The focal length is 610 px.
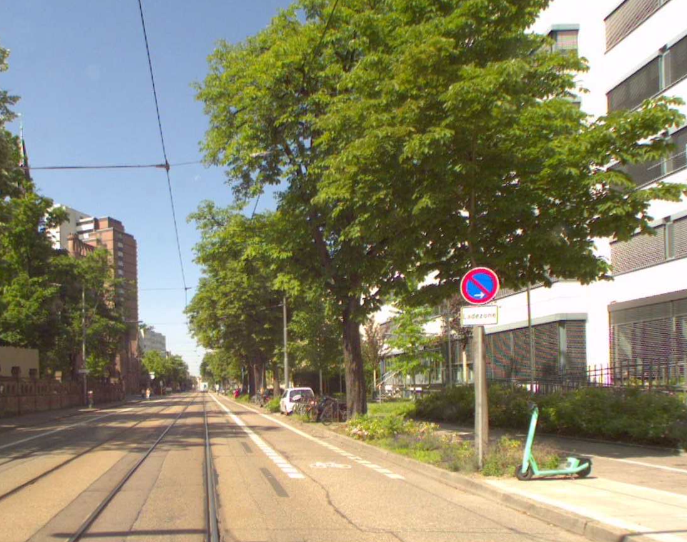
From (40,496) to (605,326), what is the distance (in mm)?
26111

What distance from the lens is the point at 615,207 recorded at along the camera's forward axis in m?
10.8

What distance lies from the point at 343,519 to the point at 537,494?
2949mm

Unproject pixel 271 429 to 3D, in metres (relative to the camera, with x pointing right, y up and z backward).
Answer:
(-2.57, -5.53, -21.27)

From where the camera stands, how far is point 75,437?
17.8 meters

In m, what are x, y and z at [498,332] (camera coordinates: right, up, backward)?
(7.65, -3.38, -34.42)

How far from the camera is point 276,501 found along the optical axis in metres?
7.68

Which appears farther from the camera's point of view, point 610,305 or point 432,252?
point 610,305

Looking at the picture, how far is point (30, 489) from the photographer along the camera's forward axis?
8111 mm

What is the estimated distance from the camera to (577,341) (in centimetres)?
2917

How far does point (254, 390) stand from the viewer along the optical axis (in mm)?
60245

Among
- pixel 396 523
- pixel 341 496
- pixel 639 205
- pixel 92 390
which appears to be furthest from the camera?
pixel 92 390

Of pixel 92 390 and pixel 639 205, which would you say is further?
pixel 92 390

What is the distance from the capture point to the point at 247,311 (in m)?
38.7

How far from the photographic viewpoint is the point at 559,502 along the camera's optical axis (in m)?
7.85

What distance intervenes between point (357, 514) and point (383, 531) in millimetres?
752

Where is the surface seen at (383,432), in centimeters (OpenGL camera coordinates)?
(99, -431, -1670)

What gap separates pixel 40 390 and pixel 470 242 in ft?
111

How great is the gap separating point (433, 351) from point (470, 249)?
987 inches

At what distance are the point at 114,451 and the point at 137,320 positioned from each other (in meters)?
40.4

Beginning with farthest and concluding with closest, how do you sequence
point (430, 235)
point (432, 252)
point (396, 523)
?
point (432, 252)
point (430, 235)
point (396, 523)

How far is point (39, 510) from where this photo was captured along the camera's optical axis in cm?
665

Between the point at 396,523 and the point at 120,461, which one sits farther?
the point at 120,461
